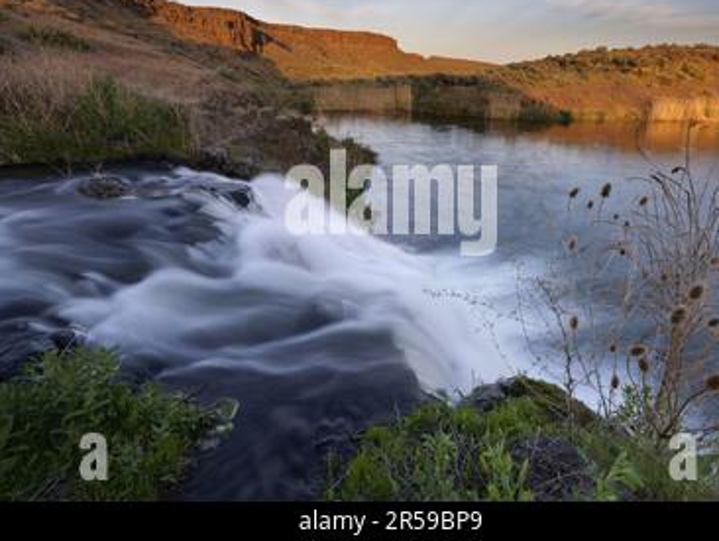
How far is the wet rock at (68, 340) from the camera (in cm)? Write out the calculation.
Endpoints: (50, 340), (82, 336)
Real size ≈ 23.3 cm
Size in pixels = √((82 - 50)² + (340 - 336)²) = 32 px
Focal length ≈ 530 px
Depth = focal length × real size / size in pixels = 530 × 23.3 / 32 = 385.9 cm
